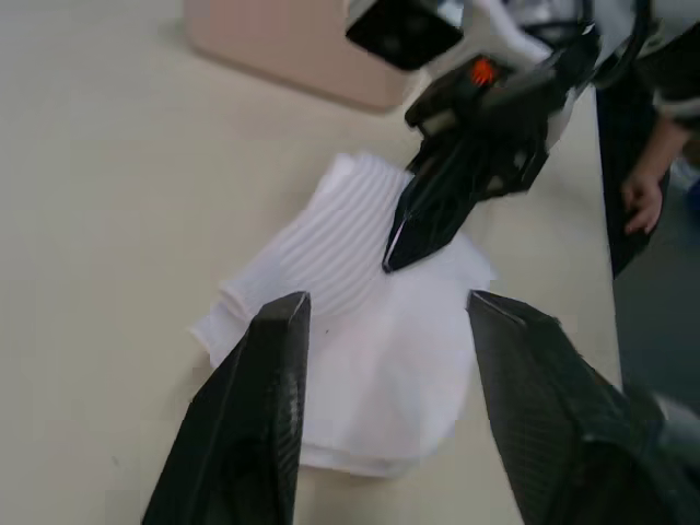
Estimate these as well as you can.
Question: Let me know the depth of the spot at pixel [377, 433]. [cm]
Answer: 15.9 centimetres

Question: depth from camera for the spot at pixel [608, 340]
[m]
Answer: 0.227 metres

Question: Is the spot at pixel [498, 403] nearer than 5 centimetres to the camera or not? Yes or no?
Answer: no

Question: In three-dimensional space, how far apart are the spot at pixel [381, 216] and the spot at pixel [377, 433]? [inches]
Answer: 3.2 inches

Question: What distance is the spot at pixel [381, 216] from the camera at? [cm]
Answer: 16.8 centimetres

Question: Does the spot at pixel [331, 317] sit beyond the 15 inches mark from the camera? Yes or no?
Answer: no

